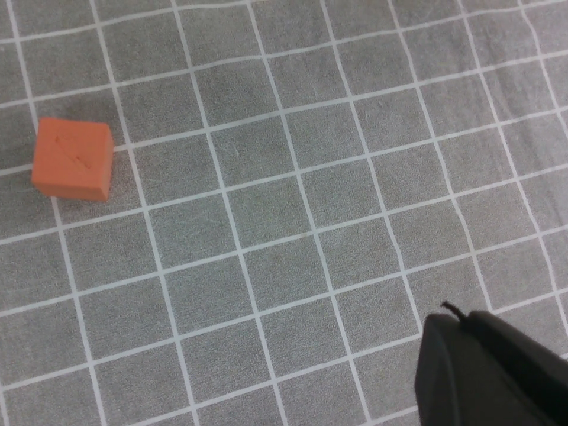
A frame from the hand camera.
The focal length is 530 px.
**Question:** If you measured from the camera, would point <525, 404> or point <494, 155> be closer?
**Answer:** point <525, 404>

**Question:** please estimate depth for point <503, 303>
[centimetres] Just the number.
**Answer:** 35.1

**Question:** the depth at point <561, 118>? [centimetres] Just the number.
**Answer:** 39.4

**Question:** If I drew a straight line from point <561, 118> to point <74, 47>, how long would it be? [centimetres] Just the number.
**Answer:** 33.4

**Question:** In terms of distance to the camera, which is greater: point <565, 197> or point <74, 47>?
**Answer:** point <565, 197>

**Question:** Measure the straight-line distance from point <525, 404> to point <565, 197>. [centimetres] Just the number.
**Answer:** 33.3

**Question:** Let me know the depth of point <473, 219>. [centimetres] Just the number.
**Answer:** 35.9

